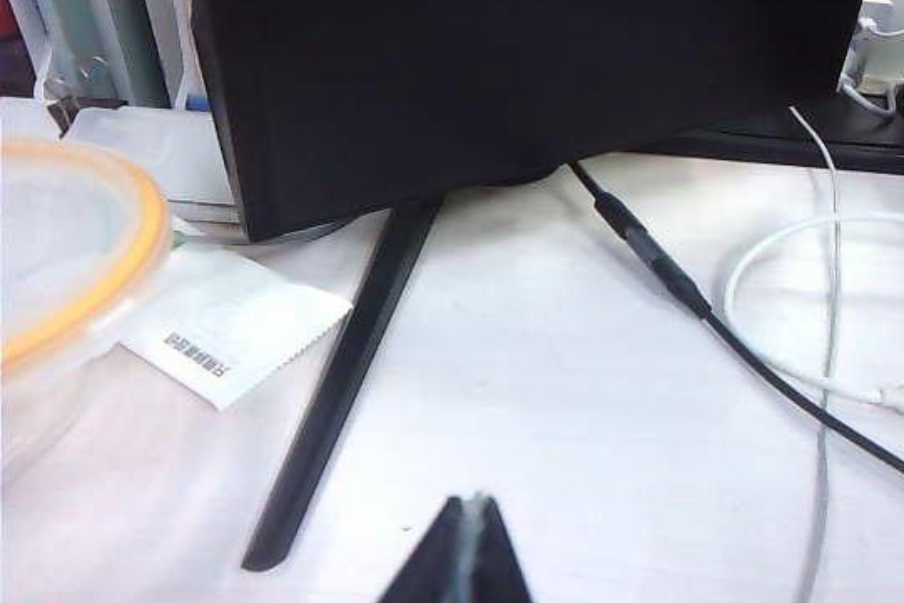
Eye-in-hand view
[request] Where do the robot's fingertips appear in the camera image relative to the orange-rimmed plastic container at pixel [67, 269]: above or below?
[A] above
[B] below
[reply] [B]
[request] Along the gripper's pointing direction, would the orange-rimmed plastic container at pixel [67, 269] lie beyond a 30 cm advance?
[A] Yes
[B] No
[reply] [B]
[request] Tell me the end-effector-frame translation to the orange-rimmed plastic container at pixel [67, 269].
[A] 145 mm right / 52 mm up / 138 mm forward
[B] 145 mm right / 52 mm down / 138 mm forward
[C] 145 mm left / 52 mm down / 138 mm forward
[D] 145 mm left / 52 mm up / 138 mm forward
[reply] [C]
